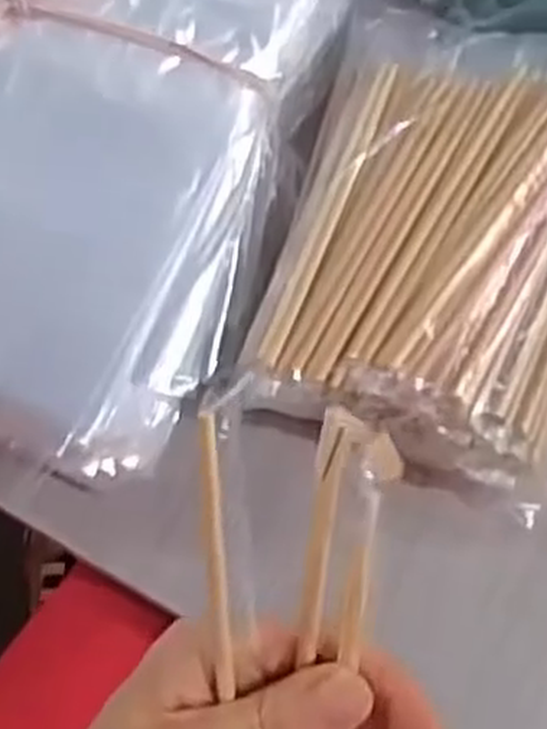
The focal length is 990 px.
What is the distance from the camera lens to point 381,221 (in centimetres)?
50.3

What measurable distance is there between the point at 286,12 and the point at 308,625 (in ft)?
1.206

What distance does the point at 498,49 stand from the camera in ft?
1.821

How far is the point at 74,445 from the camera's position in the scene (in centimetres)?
45.0

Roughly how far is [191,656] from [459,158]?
0.328 metres

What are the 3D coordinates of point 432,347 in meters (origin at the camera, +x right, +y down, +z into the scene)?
(0.072, -0.008, 0.469)

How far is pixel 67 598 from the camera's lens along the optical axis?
55.1 cm

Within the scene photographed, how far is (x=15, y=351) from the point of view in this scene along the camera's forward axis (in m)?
0.454

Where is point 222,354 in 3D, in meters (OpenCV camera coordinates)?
(-0.026, -0.005, 0.482)

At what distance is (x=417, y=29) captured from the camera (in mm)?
577

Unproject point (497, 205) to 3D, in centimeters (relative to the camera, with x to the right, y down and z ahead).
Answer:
(10.8, -7.8, 50.1)

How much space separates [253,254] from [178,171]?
5.6 cm

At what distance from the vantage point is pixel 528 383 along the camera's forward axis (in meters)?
0.483

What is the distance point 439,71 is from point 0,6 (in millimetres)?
240

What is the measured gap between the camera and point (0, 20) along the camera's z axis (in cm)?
51.1

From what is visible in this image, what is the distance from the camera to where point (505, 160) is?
0.513m
